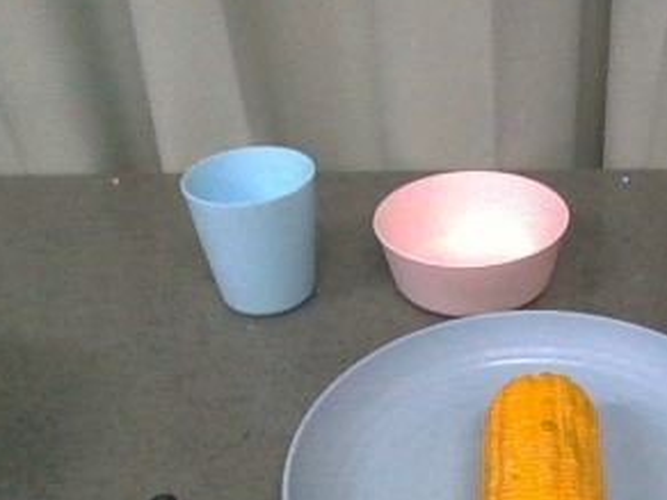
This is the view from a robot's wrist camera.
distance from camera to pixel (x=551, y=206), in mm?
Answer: 562 millimeters or so.
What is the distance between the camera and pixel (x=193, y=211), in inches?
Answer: The depth is 21.1 inches.
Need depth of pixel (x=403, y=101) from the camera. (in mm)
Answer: 701 millimeters or so.
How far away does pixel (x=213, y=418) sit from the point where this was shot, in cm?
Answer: Estimated at 48.7 centimeters.
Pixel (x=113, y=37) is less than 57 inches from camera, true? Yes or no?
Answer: Yes
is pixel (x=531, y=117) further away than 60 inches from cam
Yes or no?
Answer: No
